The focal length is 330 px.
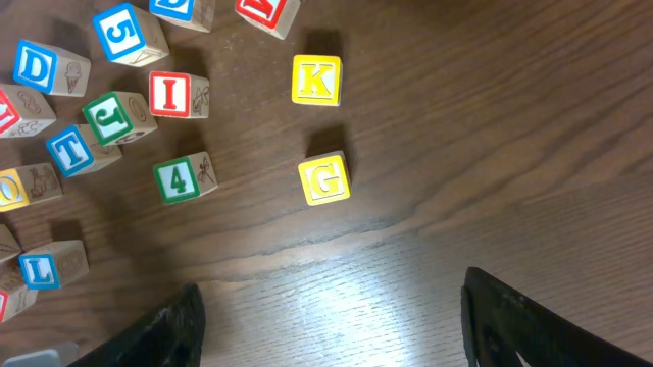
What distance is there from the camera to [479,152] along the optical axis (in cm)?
23.9

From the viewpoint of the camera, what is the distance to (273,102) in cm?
24.8

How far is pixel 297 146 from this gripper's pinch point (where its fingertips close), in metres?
0.171

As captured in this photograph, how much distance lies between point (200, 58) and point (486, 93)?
0.688 ft

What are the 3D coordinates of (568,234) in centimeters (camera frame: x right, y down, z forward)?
(18.2, 3.9, 24.3)

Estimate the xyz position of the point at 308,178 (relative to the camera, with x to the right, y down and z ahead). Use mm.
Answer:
(-10, -2, 225)

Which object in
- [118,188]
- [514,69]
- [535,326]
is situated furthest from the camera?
[118,188]

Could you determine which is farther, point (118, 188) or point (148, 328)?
point (118, 188)

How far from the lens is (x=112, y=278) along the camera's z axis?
0.964 feet

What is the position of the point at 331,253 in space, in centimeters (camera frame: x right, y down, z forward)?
(0.6, 5.7, 26.6)

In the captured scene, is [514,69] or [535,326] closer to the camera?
[535,326]

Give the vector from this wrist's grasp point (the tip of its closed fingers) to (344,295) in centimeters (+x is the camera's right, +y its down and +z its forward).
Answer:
(1.8, 5.8, 17.7)

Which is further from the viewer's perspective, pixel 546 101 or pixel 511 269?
pixel 511 269

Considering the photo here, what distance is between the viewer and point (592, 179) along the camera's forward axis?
0.769ft

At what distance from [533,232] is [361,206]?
0.424ft

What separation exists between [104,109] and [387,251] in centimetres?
23.2

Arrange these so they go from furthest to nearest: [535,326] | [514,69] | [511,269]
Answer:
[511,269] → [514,69] → [535,326]

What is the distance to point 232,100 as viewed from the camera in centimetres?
25.1

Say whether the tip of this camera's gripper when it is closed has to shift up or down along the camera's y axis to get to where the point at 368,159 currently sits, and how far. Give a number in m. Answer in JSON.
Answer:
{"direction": "up", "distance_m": 0.052}

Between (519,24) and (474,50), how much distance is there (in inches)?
1.27

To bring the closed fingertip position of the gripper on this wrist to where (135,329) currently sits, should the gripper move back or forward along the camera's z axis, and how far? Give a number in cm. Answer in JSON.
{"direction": "back", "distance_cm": 2.6}

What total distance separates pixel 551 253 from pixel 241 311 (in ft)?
0.829

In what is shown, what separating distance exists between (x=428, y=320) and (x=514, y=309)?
22.2 centimetres

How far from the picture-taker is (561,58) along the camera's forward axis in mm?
222

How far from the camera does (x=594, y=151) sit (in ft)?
0.757

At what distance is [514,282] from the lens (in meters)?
0.255

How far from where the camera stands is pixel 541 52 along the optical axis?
0.730 ft
